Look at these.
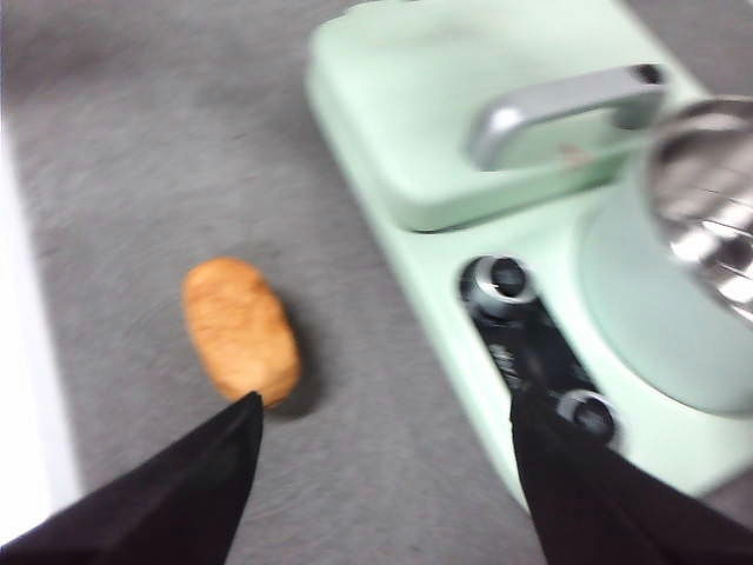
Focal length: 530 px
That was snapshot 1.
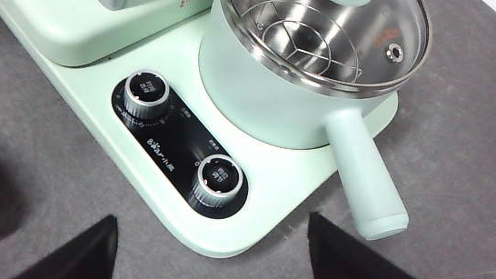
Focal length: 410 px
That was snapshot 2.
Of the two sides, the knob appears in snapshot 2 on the left.
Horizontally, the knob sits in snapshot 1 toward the right.
